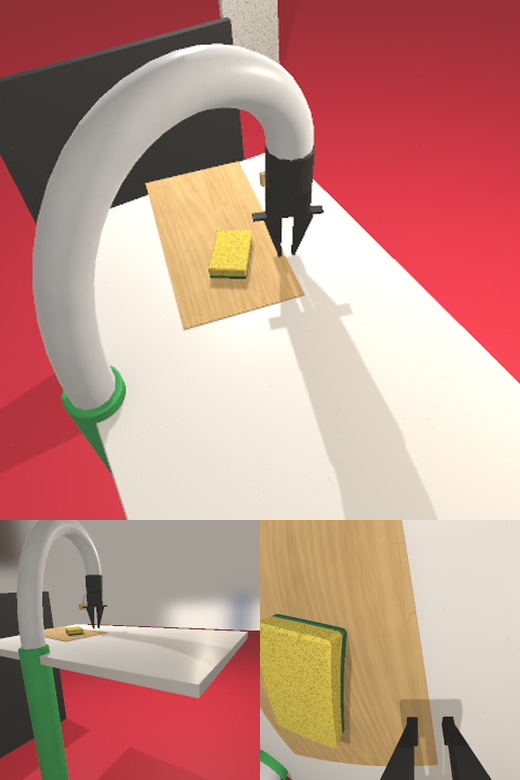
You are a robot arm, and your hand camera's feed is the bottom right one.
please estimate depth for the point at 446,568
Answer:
The camera is separated from the point at 446,568 by 0.087 metres.
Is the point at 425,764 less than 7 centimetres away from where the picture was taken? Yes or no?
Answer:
no
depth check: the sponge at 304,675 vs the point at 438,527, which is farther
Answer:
Out of the sponge at 304,675 and the point at 438,527, the one further from the camera is the sponge at 304,675.
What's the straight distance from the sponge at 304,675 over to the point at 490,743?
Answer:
distance from the sponge at 304,675 to the point at 490,743 is roughly 0.178 metres
